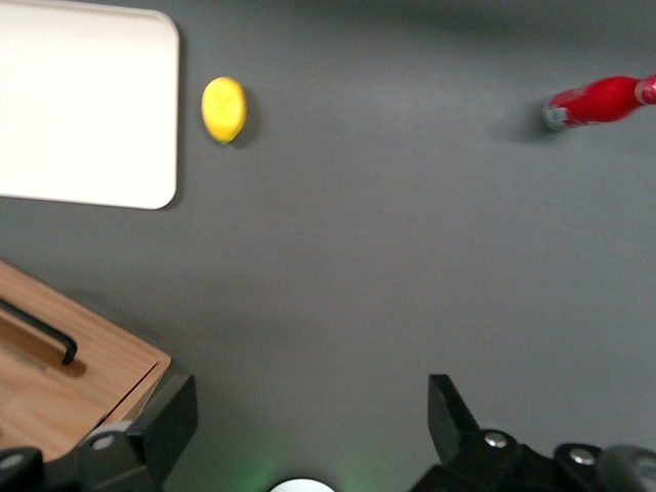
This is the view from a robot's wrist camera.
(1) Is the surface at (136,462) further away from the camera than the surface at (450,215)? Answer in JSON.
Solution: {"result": false}
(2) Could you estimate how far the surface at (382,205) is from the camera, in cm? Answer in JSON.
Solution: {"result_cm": 59.9}
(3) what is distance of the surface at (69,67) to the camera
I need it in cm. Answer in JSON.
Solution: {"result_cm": 55.3}
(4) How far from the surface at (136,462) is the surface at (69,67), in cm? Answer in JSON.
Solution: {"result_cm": 63.8}
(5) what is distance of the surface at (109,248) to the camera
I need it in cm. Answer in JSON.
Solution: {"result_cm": 60.7}
